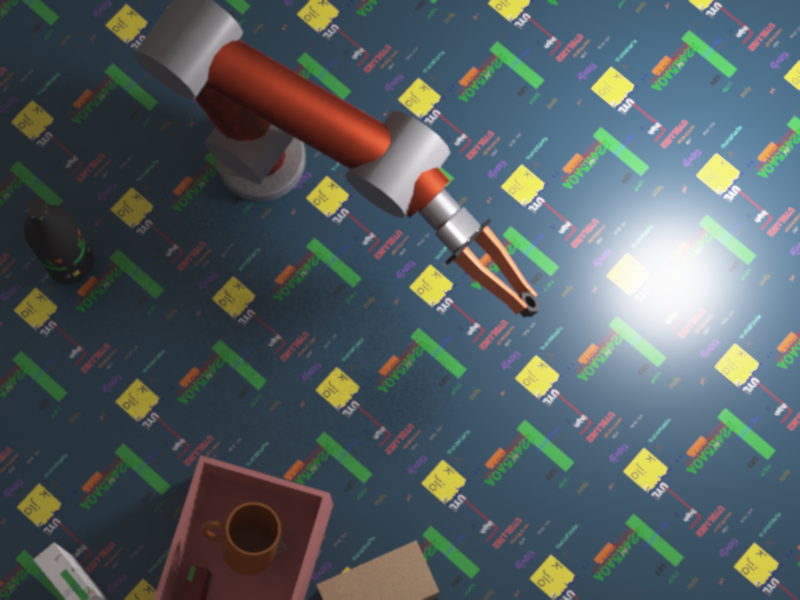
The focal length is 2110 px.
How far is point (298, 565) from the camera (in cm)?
318.9
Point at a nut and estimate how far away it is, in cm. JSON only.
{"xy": [529, 304], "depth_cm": 310.6}
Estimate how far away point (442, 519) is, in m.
3.21
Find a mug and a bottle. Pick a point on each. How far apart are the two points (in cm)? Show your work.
Mug: at (247, 537), depth ≈ 315.2 cm
Bottle: at (57, 242), depth ≈ 310.1 cm
Difference in the image plane ≈ 51.9 cm
Depth difference = 315.2 - 310.1 = 5.1 cm
Straight-line distance = sqrt(difference in the image plane^2 + depth difference^2) = sqrt(51.9^2 + 5.1^2) = 52.1 cm
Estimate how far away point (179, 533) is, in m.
3.08
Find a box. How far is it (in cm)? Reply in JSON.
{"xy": [385, 578], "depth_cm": 312.1}
